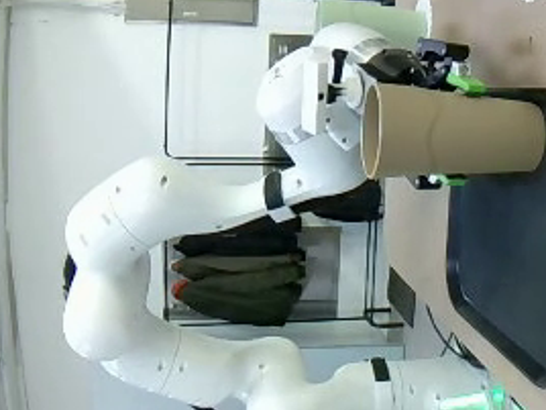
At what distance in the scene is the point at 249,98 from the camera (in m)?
4.57

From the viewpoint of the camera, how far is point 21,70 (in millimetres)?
4543

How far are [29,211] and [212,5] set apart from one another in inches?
68.74

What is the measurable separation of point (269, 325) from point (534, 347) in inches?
154.70

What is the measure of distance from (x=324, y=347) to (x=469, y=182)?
3624mm

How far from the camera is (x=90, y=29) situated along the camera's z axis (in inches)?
177.84

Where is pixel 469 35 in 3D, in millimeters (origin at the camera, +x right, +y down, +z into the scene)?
(233, -209, 857)

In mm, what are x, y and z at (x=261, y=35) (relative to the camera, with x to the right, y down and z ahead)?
(-91, -1054, 4532)

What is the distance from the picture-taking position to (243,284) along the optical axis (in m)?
4.41

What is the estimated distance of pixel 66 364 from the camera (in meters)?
4.79

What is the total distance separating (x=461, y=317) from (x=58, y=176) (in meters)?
4.11

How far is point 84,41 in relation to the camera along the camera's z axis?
452.5 centimetres

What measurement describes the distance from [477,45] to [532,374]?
39.7 centimetres

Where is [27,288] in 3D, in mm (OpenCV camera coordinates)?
(-1650, 521, 4713)

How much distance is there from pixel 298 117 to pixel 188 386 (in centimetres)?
49.6

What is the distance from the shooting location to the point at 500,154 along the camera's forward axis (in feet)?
2.07

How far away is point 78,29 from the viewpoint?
4515 millimetres

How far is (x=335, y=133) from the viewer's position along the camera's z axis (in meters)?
0.80
